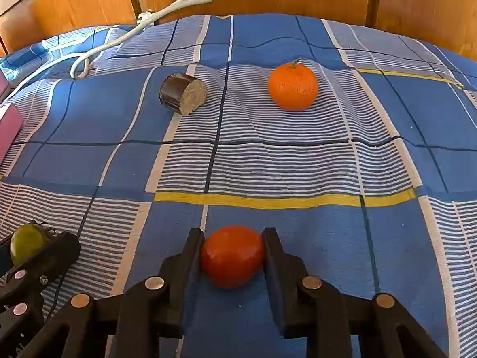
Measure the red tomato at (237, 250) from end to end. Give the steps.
True size ≈ 2.9 cm
Endpoints: (208, 276), (257, 233)
Size in pixels = √((257 - 208)² + (276 - 233)²) = 65 px
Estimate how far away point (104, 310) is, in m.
0.066
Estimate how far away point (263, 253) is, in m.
0.103
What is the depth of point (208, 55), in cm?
25.0
